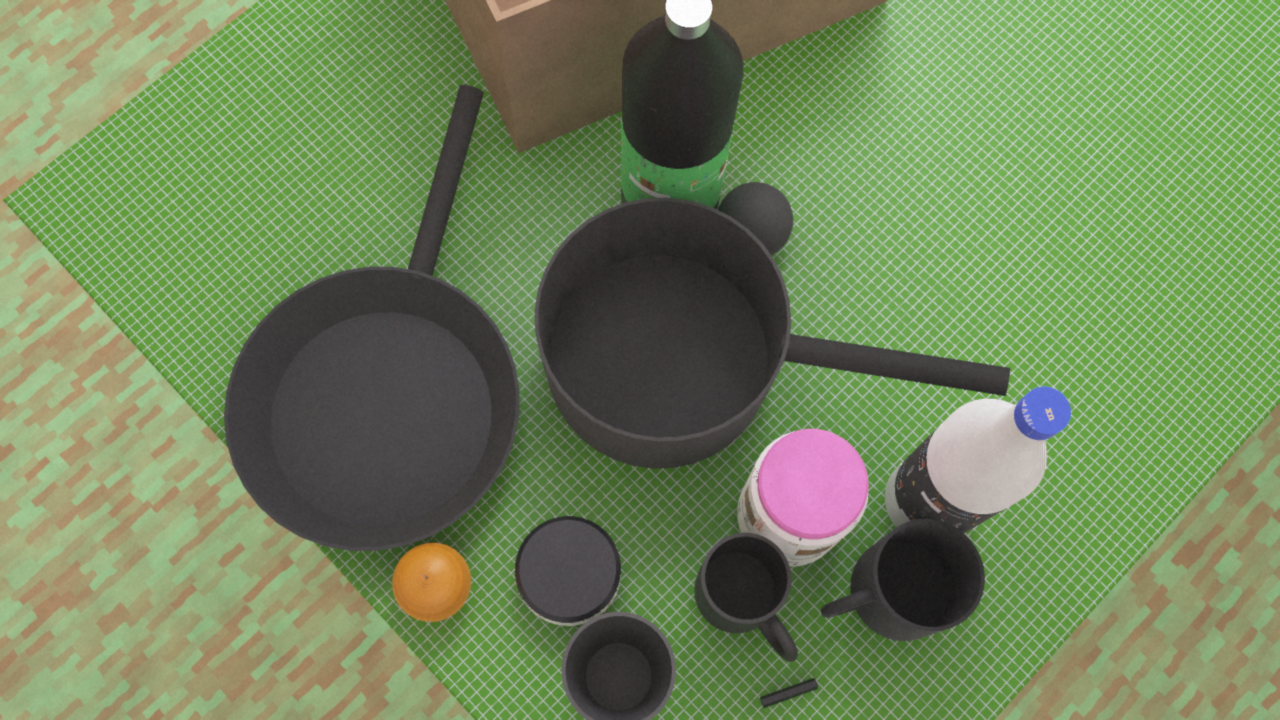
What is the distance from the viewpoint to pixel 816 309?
43.67 inches

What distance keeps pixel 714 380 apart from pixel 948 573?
0.250 m

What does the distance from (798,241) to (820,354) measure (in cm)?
18.4

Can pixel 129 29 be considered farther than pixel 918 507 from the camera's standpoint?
Yes

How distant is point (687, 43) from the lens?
0.854 metres

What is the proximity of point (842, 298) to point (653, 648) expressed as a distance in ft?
1.156

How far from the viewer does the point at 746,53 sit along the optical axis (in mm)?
1167

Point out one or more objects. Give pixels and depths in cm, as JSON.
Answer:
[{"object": "mug", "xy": [746, 589], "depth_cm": 103.4}, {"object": "cup", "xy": [618, 668], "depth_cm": 101.4}]

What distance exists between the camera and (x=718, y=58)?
879 mm

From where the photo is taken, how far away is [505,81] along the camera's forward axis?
1027 millimetres

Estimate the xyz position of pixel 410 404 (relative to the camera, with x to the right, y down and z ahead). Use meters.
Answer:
(-0.195, 0.038, 1.074)

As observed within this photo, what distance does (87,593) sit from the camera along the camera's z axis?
1.871 m

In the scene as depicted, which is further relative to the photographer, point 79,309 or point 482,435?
point 79,309

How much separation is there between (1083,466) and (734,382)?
30.4 centimetres

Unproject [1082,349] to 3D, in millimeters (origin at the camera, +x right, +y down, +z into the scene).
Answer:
(386, -9, 1103)

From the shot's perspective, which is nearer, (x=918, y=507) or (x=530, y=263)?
(x=918, y=507)

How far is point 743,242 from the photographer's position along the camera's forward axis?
102.4cm

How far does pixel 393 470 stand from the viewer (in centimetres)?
105.7
